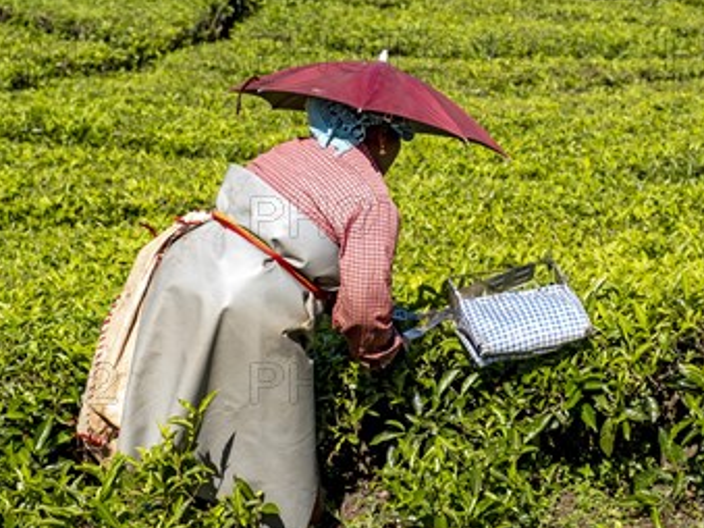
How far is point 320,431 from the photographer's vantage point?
19.2ft

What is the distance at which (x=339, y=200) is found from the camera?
5066 millimetres

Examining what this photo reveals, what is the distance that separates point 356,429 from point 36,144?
732 cm

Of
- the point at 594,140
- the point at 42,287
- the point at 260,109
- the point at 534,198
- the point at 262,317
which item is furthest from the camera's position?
the point at 260,109

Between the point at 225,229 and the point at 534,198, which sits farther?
the point at 534,198

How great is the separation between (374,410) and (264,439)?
74 centimetres

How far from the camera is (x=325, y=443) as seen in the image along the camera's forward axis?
589 cm

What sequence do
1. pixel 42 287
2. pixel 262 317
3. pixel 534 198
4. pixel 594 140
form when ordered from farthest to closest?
pixel 594 140 → pixel 534 198 → pixel 42 287 → pixel 262 317

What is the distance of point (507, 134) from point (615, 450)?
20.8 ft

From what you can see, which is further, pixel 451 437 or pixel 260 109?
pixel 260 109

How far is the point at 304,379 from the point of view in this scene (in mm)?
5240

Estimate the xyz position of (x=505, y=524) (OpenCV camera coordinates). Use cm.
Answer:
(54, 92, 523)

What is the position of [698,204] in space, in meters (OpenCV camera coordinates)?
(2.09, -0.36, 8.91)

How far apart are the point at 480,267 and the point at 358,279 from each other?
1985 millimetres

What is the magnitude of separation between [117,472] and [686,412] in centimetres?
222

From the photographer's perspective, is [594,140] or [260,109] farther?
[260,109]

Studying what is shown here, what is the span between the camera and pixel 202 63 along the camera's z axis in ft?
52.5

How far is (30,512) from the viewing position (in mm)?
5164

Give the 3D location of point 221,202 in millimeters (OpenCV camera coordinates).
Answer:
(-454, -213, 5250)

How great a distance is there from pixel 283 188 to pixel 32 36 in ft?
40.4

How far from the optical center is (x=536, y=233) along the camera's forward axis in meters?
8.37

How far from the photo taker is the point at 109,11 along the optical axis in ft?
57.3

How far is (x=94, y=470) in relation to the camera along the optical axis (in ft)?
16.8
